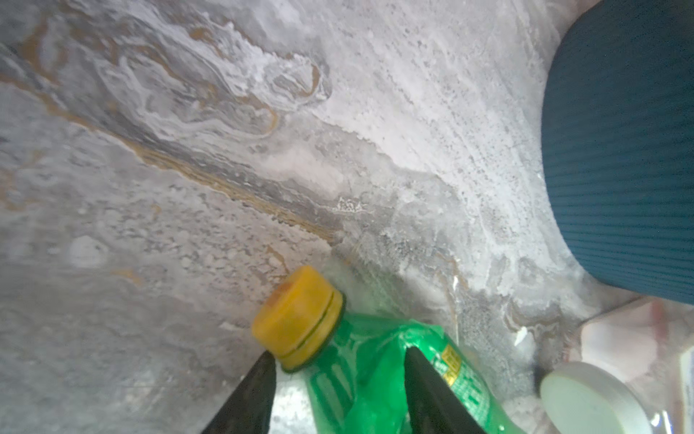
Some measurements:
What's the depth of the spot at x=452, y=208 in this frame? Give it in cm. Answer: 13.2cm.
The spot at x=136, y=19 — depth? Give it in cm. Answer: 8.6cm.
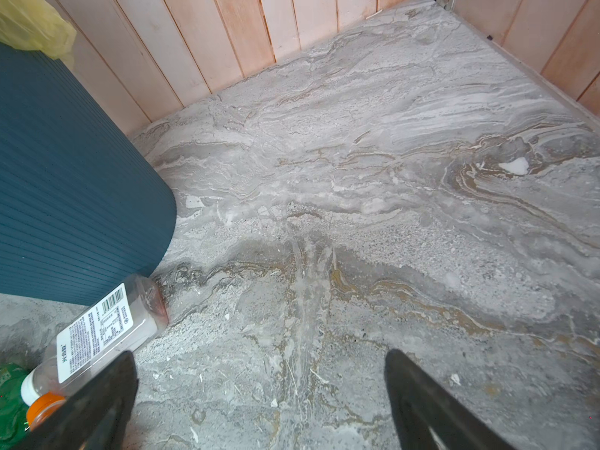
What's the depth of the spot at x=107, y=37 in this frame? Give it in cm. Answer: 35.8cm.
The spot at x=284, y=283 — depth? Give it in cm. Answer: 26.4cm.
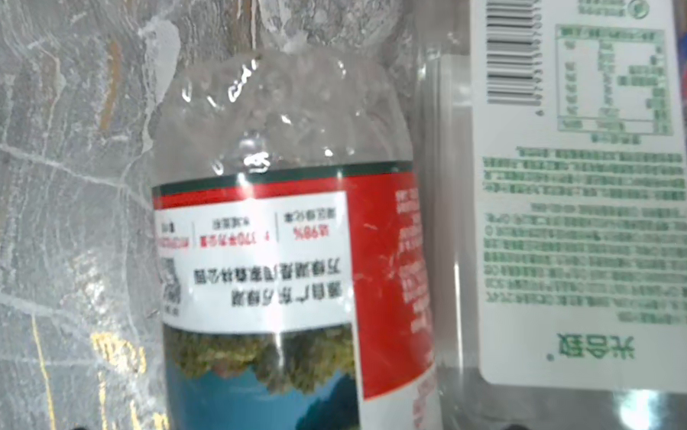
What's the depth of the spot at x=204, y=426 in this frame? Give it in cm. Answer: 9.9cm.
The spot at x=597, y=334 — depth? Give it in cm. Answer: 12.5cm.
